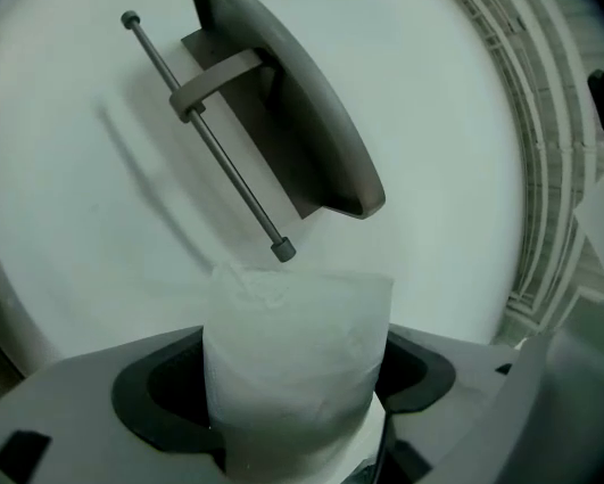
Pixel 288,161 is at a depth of 17.5 cm.
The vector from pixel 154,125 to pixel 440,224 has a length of 46.5 cm.
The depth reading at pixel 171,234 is 16.1 cm.
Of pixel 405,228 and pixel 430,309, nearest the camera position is pixel 405,228.
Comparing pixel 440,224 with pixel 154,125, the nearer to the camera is pixel 154,125.
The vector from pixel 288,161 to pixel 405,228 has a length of 20.8 cm.
